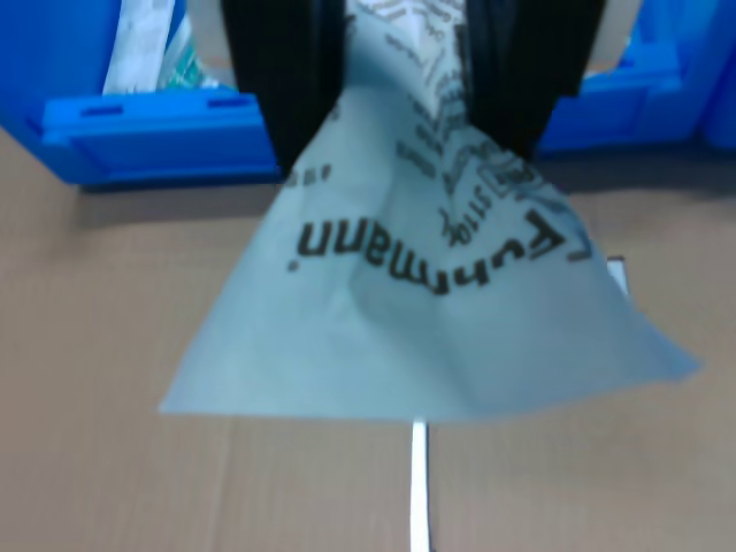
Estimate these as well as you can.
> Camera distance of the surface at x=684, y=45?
0.279 m
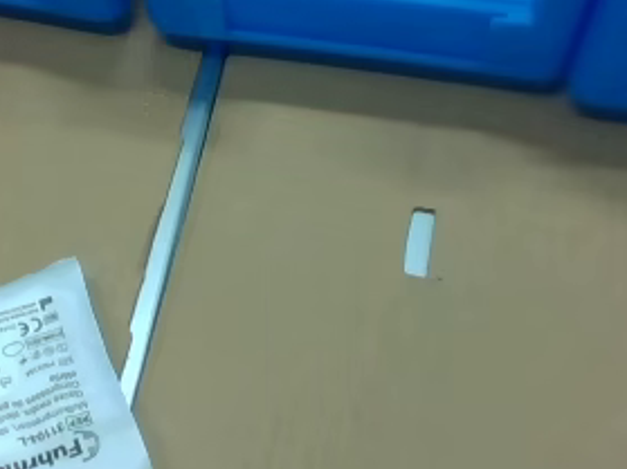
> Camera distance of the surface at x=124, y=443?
0.400 m
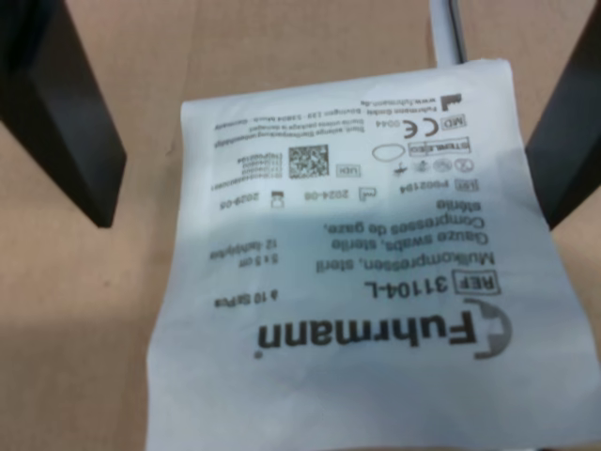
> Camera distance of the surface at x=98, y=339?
0.129 m
